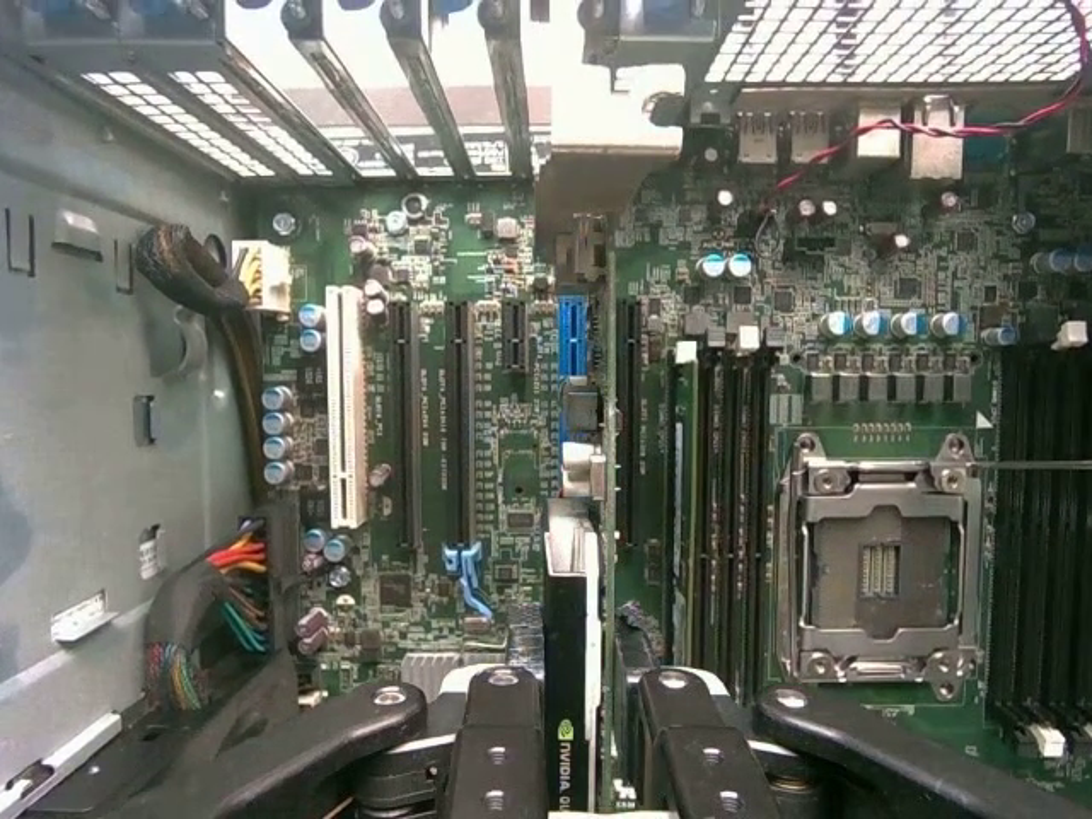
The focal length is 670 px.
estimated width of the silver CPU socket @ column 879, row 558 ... 7.6 cm.
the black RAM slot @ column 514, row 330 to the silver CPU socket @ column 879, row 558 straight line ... 16.0 cm.
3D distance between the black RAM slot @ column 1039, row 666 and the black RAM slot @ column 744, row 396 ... 15.4 cm.
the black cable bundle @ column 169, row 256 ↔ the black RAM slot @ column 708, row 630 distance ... 21.7 cm.
